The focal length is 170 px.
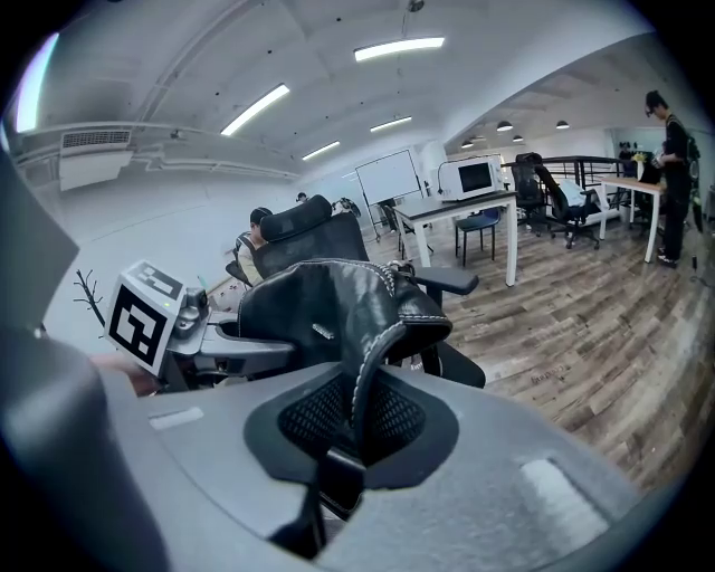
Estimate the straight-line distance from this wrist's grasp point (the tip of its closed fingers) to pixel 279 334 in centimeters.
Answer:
9.5

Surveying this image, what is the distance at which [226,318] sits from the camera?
0.16 meters

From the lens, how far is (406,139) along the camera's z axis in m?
4.03

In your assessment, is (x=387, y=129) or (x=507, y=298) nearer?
(x=507, y=298)

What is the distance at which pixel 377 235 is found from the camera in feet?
12.46

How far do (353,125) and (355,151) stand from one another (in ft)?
2.43

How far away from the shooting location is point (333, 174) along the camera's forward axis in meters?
4.53

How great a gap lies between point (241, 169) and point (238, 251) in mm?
3172

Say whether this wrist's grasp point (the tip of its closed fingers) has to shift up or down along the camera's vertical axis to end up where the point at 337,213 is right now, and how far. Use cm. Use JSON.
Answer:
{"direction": "up", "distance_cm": 38.3}

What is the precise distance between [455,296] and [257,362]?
1.48m

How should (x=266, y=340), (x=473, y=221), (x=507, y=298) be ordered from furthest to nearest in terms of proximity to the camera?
(x=473, y=221)
(x=507, y=298)
(x=266, y=340)

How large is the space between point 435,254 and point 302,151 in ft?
15.72

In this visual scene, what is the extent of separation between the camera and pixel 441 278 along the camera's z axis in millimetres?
406

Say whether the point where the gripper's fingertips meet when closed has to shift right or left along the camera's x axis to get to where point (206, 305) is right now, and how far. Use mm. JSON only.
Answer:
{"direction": "left", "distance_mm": 159}

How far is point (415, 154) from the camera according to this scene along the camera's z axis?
14.204 feet

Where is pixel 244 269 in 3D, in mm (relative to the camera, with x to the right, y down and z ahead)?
(-871, -96, 1139)

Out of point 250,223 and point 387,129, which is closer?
point 250,223

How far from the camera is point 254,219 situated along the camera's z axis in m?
1.09

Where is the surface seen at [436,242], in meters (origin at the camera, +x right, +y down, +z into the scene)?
(1.218, -0.620, 2.481)

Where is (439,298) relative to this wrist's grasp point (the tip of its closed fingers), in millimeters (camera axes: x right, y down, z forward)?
(249, -4, 368)

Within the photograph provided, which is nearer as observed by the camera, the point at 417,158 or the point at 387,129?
the point at 387,129

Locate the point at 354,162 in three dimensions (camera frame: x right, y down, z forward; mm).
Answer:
(-118, -3542, 4376)

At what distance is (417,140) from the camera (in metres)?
4.05

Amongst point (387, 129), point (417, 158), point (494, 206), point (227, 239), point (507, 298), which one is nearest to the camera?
point (494, 206)

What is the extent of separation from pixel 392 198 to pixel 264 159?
3465 mm

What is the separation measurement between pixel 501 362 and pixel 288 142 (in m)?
6.18

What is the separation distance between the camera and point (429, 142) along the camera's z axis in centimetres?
408.1
